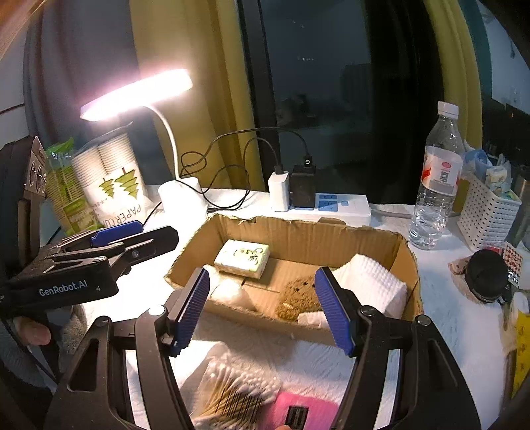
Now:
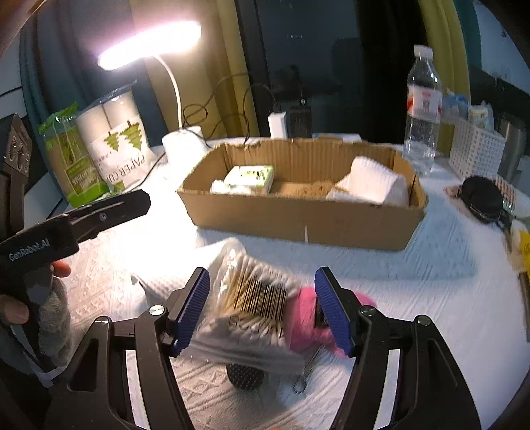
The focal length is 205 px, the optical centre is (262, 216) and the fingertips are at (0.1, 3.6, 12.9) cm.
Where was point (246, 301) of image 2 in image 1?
[226, 404]
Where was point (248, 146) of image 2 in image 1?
[243, 220]
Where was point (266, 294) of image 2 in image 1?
[244, 401]
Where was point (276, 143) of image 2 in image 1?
[273, 222]
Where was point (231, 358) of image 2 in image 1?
out of view
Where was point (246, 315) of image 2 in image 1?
[225, 418]
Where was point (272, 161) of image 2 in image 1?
[268, 239]
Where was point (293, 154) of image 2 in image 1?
[291, 235]
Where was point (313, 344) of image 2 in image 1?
out of view
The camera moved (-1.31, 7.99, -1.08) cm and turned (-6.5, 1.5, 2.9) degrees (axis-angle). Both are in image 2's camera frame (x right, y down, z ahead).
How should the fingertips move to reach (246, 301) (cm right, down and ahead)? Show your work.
Match in image 1: (226, 404)
Lens distortion: too large to triangulate
Depth ≈ 13.2 cm
Right of the camera ≈ -1.1 cm
Down from the camera ≈ 5.8 cm
Offset = (right, down, depth) - fingertips = (-1.1, 5.8, 13.2) - (0.1, 3.6, 12.9) = (-1.2, 2.2, 0.3) cm
Between the fingers? no
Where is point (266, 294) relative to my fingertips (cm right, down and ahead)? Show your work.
Match in image 1: (244, 401)
Lens distortion: too large to triangulate
Depth ≈ 13.9 cm
Right of the camera ≈ 0.3 cm
Down from the camera ≈ 5.6 cm
Offset = (right, down, depth) - fingertips = (0.3, 5.6, 13.9) - (0.1, 3.6, 12.9) = (0.2, 2.0, 1.0) cm
Between the fingers? no
